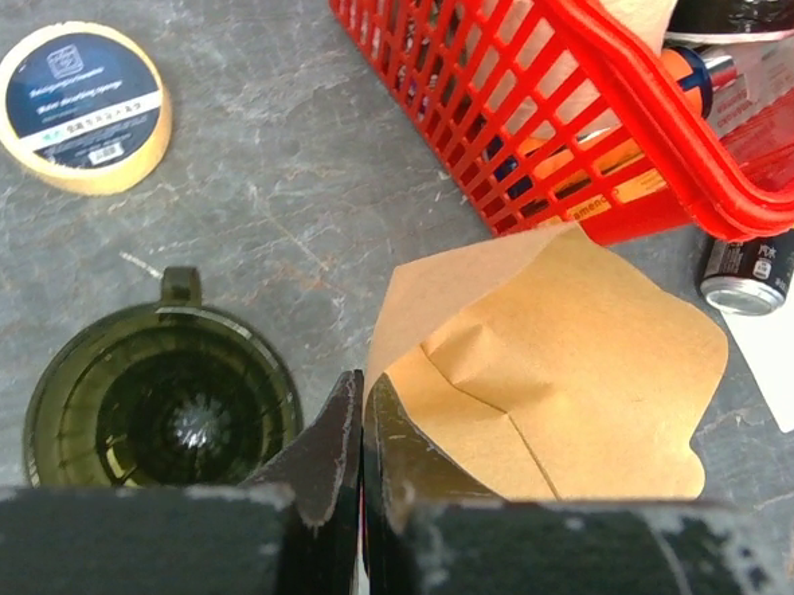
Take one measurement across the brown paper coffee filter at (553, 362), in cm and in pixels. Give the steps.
Actual size: about 8.9 cm
Endpoints: (368, 362), (724, 362)
Size in the image = 724 - 368 = 356 px
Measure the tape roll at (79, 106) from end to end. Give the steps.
Actual size: about 10.8 cm
Endpoints: (24, 167), (141, 50)
Size in the image = sqrt((141 - 24)^2 + (167 - 50)^2) = 165 px
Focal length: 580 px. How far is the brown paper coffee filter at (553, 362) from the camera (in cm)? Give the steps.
Depth = focal length * actual size / size in the image = 580 * 8.9 / 356 = 14.5 cm
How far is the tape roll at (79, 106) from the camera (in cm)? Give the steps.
Depth = focal length * actual size / size in the image = 580 * 10.8 / 165 = 38.0 cm
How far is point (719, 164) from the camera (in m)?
0.20
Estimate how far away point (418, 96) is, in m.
0.40
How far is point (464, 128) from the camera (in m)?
0.37
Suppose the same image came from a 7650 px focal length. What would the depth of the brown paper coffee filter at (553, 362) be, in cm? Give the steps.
Depth = focal length * actual size / size in the image = 7650 * 8.9 / 356 = 191.2 cm
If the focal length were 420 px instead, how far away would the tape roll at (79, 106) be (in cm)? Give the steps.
Depth = focal length * actual size / size in the image = 420 * 10.8 / 165 = 27.5 cm
